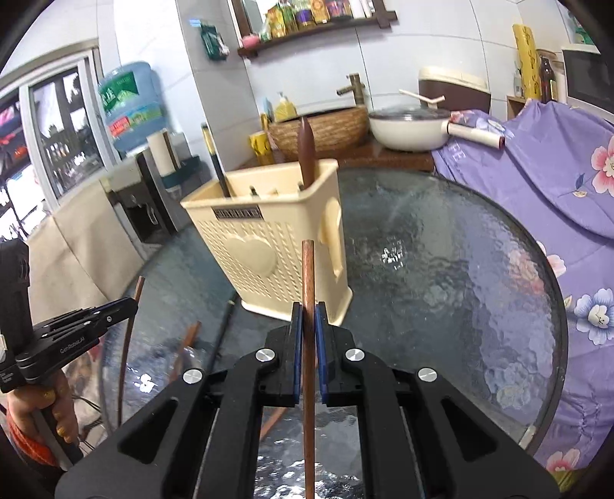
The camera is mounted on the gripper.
Q: distance from camera to the cream utensil basket seen at (269, 246)?
A: 19 centimetres
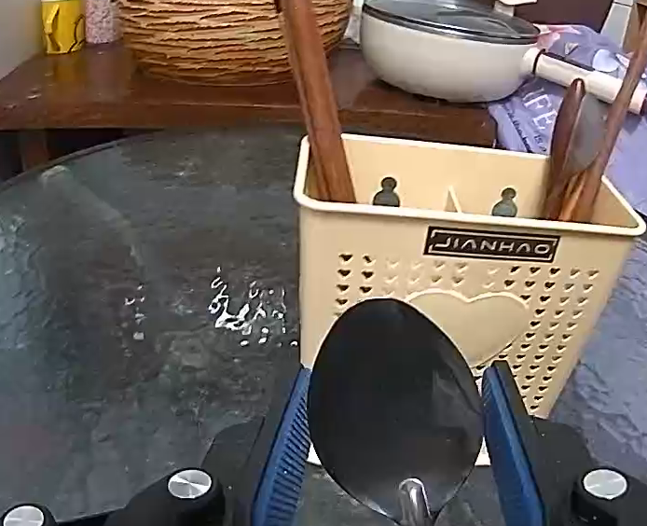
Q: distance from camera to the white pan seen at (449, 60)?
A: 74 centimetres
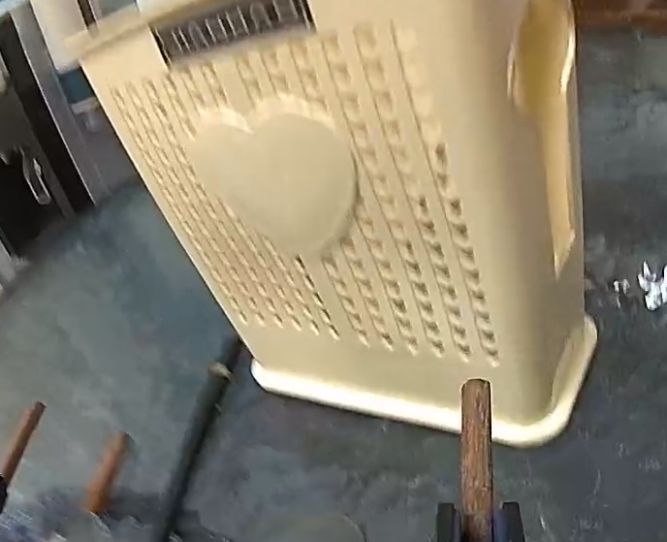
Q: distance from camera to the spot at (73, 271)?
A: 44 centimetres
